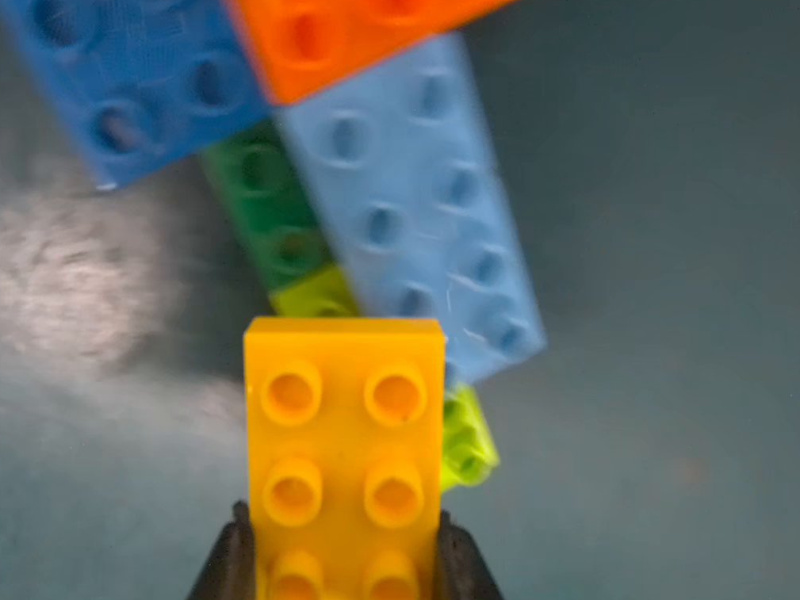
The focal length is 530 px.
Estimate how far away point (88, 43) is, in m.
0.083
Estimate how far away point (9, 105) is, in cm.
10.1
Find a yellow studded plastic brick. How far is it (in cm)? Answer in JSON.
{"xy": [342, 380], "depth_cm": 8.3}
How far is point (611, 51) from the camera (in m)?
0.118
